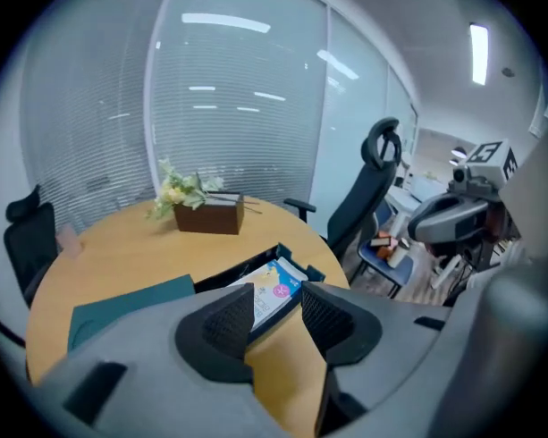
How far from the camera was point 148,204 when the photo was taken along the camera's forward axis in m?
0.515

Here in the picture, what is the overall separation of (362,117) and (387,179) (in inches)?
48.86

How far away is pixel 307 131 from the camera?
2.762 ft

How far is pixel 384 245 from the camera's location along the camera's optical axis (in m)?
0.739

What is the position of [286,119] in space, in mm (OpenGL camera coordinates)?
(81, 634, -739)

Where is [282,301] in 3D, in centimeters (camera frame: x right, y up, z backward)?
(1.4, -14.4, -21.4)

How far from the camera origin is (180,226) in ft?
1.222

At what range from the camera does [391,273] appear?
650 mm

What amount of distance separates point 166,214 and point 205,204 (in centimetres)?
12.2

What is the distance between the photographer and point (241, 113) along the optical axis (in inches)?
24.37

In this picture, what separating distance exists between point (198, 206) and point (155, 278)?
21.3 cm

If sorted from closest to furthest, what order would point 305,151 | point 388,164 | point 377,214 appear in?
point 388,164 → point 377,214 → point 305,151

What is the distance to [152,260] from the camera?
10.43 inches

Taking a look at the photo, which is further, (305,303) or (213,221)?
(213,221)

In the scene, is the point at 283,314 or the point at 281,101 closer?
the point at 283,314

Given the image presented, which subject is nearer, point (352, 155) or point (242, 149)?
point (242, 149)

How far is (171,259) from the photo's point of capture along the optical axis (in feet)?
0.925

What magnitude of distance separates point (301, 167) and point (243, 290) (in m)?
1.009

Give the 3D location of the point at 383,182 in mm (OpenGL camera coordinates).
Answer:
(253, 83, -258)

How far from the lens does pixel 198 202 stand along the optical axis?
1.117 feet

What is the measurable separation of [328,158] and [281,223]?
0.832 m

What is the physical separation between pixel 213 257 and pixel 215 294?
0.896 ft

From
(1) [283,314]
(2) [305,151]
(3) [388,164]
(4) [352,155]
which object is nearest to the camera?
(1) [283,314]
